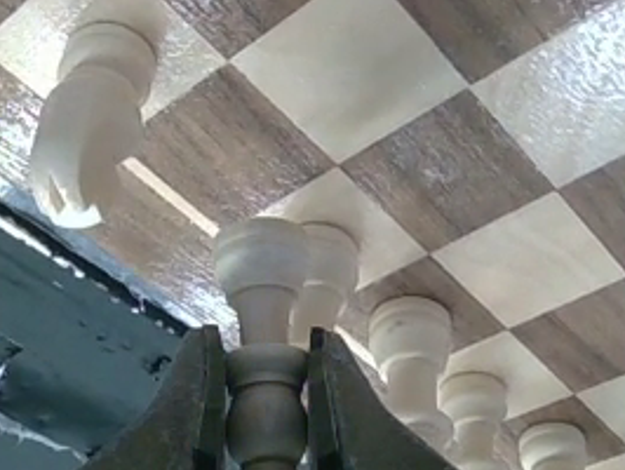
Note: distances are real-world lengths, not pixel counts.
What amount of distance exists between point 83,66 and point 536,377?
0.429 feet

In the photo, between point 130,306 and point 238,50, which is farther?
point 130,306

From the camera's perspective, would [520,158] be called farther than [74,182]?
Yes

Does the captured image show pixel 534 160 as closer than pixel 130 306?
Yes

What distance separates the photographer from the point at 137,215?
189 mm

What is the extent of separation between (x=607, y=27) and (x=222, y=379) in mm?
87

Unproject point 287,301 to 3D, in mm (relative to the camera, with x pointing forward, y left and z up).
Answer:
(148, 4, -11)

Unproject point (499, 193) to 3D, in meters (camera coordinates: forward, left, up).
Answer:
(0.180, -0.036, 0.008)

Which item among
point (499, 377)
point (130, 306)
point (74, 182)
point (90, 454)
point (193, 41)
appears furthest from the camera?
point (90, 454)

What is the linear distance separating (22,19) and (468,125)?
8.1 centimetres

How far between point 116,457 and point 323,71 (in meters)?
0.089

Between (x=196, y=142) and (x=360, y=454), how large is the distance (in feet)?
0.312

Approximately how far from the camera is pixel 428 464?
90mm

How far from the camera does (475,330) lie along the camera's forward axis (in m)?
0.210

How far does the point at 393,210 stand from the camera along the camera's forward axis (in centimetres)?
18.5

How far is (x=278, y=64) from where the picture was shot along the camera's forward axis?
0.528 ft

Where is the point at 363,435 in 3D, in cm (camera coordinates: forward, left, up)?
(9.8, -0.5, -2.1)

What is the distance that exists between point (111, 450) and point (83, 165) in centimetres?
5.3

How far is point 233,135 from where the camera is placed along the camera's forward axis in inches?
6.79

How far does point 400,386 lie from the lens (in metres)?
0.193

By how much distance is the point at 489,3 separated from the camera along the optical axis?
151 mm

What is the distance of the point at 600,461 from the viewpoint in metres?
0.245

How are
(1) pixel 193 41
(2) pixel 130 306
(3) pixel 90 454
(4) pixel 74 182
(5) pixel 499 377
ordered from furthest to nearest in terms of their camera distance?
(3) pixel 90 454 → (2) pixel 130 306 → (5) pixel 499 377 → (1) pixel 193 41 → (4) pixel 74 182
